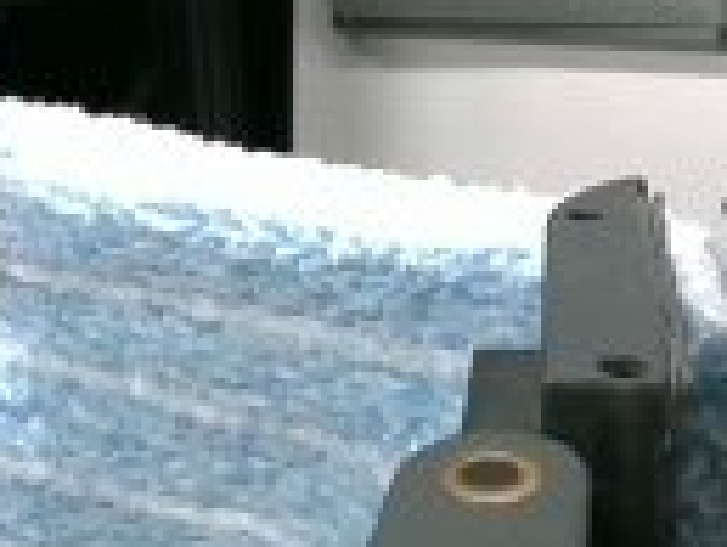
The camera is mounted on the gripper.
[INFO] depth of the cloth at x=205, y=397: 0.153 m
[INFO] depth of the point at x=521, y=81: 1.554 m
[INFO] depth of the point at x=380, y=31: 1.698 m
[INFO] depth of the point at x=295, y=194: 0.149 m
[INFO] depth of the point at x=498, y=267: 0.113 m
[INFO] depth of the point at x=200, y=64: 1.496 m
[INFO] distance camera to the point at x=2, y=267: 0.178 m
